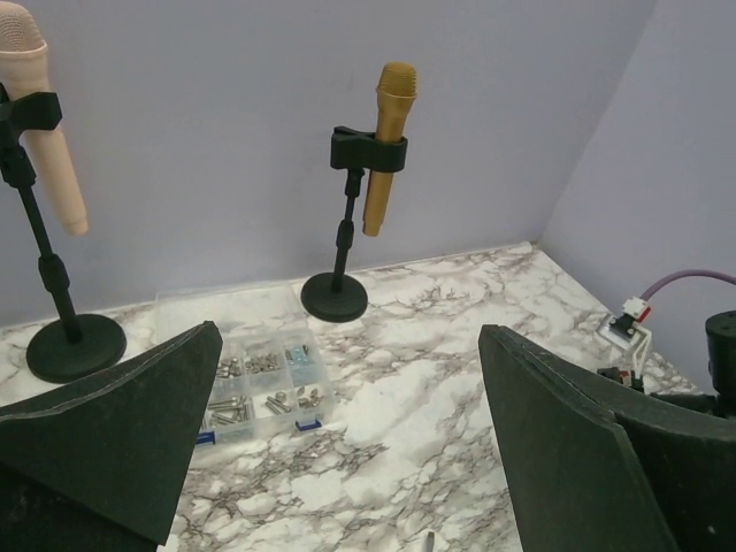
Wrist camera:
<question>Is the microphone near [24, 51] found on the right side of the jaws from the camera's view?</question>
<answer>No.</answer>
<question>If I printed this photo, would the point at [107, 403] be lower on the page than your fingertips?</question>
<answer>Yes.</answer>
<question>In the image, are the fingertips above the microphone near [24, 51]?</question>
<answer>No.</answer>
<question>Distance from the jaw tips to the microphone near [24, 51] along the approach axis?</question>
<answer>32.3 centimeters in the pointing direction.</answer>
